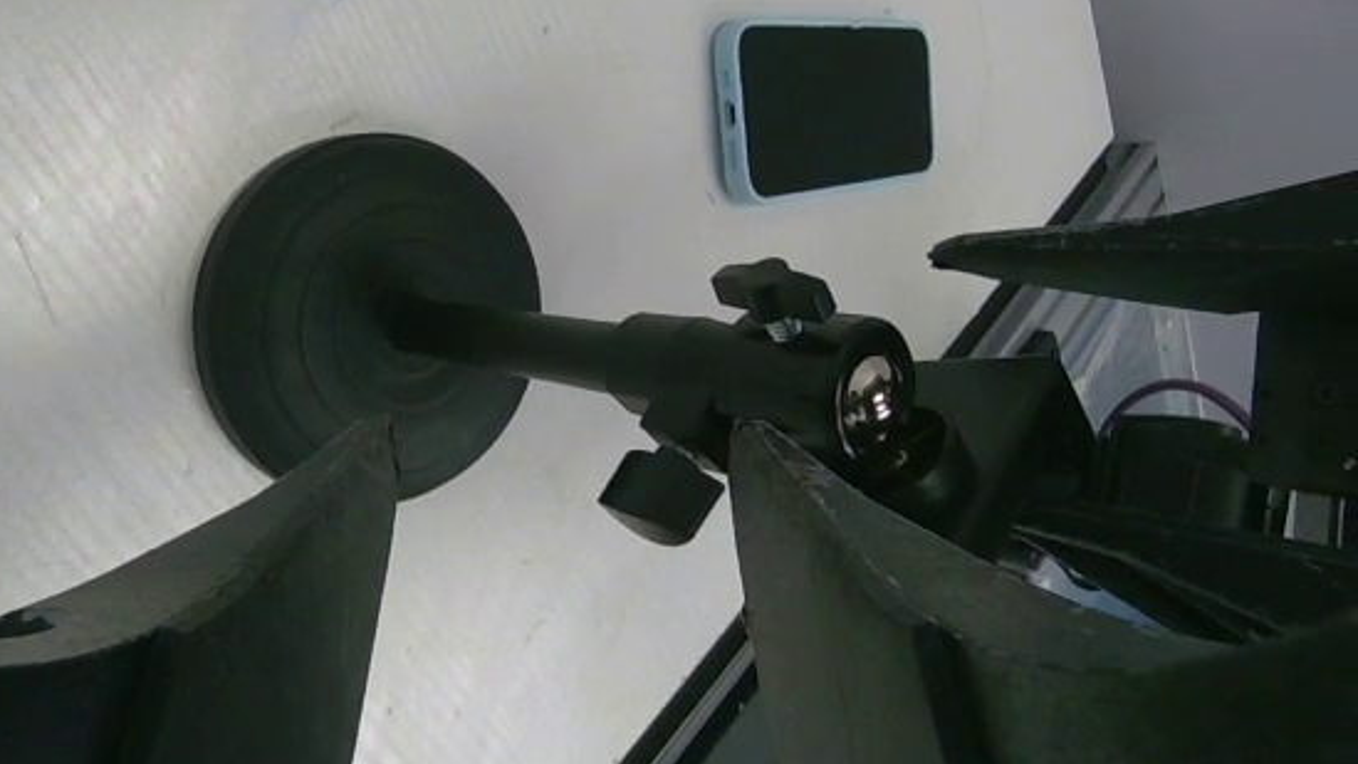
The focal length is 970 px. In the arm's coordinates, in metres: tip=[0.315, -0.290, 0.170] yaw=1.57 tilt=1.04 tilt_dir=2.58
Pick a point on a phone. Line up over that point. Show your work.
Phone: at (822, 102)
Going straight down, the gripper lands at: (197, 365)
Error right in the picture ≈ 0.265 m
Error up in the picture ≈ 0.097 m
Picture right, in the arm's axes = (cos(yaw), sin(yaw)) = (cos(1.57), sin(1.57)) = (0.001, 1.000)
Picture up, in the arm's axes = (-sin(yaw), cos(yaw)) = (-1.000, 0.001)
Move = error right × picture right + error up × picture up = 0.265 × (0.001, 1.000) + 0.097 × (-1.000, 0.001) = (-0.097, 0.265) m
Goal = tip + move = (0.315, -0.290) + (-0.097, 0.265) = (0.218, -0.025) m
Distance to move = √((-0.097)² + 0.265²) = 0.282 m
Lined up to begin with (within 0.02 m)? 0.282 ≥ 0.02, so no
